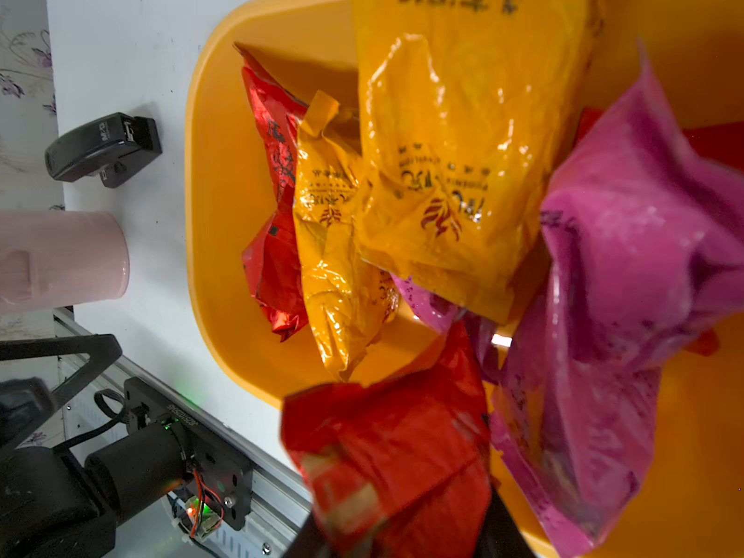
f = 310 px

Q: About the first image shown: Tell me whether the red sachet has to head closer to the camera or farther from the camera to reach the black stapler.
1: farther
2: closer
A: 1
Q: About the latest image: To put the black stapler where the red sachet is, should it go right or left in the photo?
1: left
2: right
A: 2
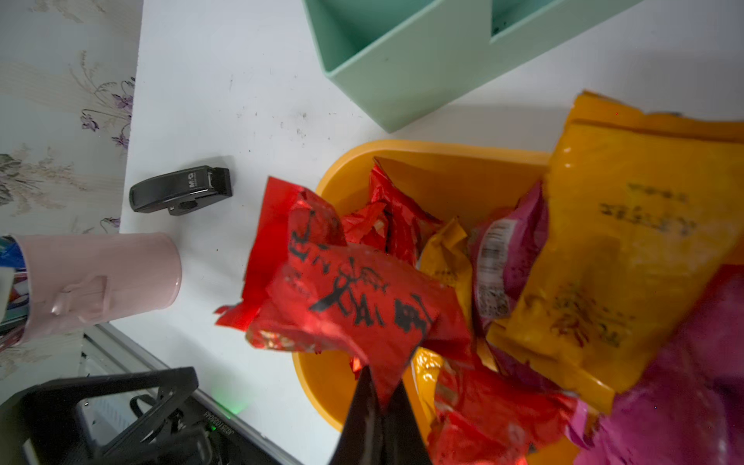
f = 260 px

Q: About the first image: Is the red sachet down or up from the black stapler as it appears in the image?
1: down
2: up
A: 1
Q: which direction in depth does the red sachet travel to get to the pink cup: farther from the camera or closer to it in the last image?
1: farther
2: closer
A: 1
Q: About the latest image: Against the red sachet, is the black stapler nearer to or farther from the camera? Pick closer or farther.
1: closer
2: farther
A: 2
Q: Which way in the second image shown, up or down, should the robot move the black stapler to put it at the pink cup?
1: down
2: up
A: 1
